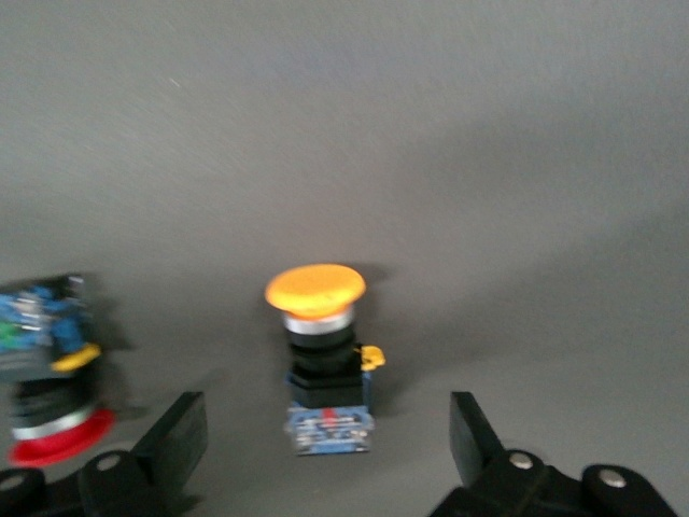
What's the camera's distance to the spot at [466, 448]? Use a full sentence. The range from the camera to the spot at [466, 448] is 127 millimeters.
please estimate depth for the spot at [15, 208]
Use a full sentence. The spot at [15, 208] sits 180 millimeters from the camera.
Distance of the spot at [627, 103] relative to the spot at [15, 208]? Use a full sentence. As the crow flies, the spot at [15, 208] to the spot at [627, 103] is 260 millimeters.
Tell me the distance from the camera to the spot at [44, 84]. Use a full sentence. Along the camera's viewing axis, the spot at [44, 84] is 167 millimeters out.
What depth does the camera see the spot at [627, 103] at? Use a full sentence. Relative to the camera, the spot at [627, 103] sits at a depth of 164 millimeters.
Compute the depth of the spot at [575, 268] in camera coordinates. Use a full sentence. The spot at [575, 268] lies at roughly 183 millimeters from the camera.
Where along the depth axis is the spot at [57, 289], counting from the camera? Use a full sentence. The spot at [57, 289] lies at roughly 177 millimeters from the camera.
